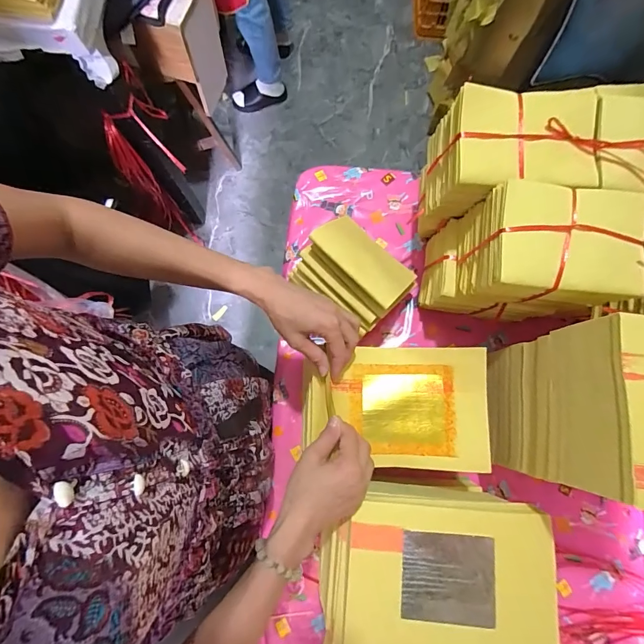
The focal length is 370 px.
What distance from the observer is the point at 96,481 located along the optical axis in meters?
0.214

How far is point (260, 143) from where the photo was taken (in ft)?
5.034

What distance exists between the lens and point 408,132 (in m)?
1.529

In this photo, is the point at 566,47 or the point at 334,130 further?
the point at 334,130

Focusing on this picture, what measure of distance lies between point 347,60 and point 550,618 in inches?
72.99

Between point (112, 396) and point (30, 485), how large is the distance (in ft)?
0.205

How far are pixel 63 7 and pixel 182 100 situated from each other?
0.787m

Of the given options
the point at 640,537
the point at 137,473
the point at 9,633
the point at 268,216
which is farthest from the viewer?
the point at 268,216

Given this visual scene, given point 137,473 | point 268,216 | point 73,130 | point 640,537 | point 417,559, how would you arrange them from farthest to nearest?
point 268,216 > point 73,130 > point 640,537 > point 417,559 > point 137,473

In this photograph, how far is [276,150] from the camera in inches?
61.23

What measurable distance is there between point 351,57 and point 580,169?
1.488 m

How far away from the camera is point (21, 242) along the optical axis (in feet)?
1.071

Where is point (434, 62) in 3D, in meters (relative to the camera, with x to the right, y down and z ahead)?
(0.462, -1.064, 1.535)

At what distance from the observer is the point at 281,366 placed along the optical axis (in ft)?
2.084

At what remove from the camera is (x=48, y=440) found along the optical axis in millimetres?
195

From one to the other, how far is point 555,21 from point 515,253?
1.036 m

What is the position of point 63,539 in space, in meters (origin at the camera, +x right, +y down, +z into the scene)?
(-0.133, 0.112, 0.193)

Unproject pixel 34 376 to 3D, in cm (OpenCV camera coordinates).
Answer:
(-15.3, 2.9, 19.8)

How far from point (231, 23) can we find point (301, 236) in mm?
1475

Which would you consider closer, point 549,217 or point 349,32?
point 549,217

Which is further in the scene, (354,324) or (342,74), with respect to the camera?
(342,74)

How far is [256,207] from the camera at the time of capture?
58.34 inches

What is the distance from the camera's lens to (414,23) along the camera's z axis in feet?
5.080
